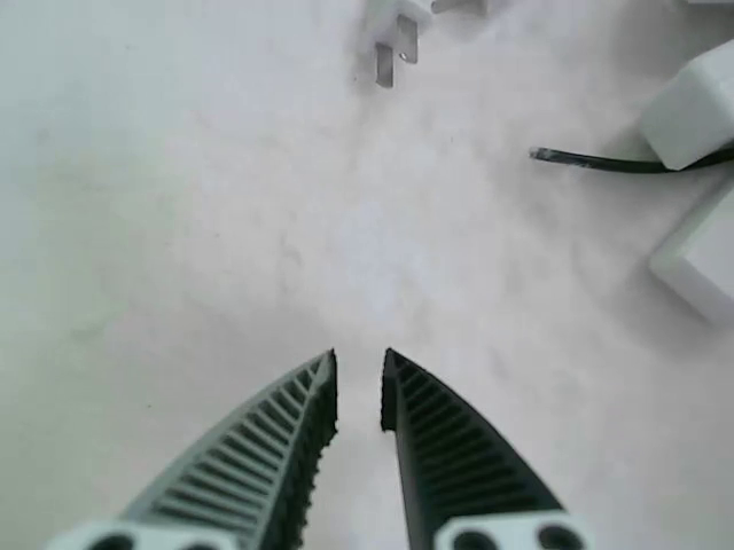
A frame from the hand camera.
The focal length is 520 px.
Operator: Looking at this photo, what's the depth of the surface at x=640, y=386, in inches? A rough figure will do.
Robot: 6 inches.
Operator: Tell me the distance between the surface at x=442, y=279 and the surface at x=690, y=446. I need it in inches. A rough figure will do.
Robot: 3 inches.
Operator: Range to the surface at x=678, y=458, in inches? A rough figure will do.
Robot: 6 inches.
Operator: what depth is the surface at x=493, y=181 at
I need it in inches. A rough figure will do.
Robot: 6 inches.
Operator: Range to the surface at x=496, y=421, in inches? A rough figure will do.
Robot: 6 inches.
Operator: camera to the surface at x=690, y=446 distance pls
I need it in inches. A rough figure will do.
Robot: 6 inches.
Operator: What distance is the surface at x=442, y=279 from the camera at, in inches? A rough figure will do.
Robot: 6 inches.
